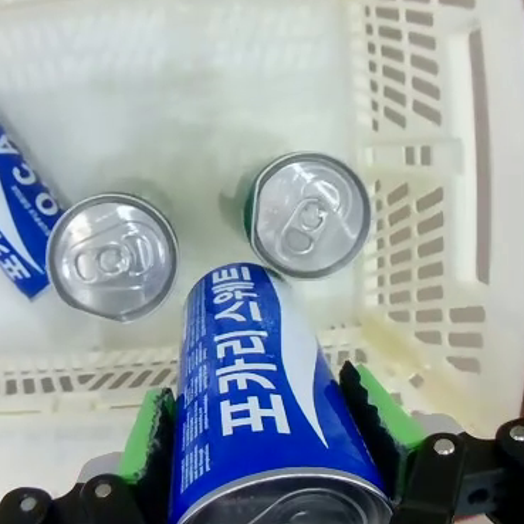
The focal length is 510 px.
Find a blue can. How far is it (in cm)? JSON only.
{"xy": [262, 448], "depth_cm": 10.1}
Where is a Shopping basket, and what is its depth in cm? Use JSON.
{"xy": [455, 171], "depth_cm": 20.9}
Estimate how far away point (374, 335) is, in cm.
31.3
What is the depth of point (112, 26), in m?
0.30
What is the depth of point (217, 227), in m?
0.33
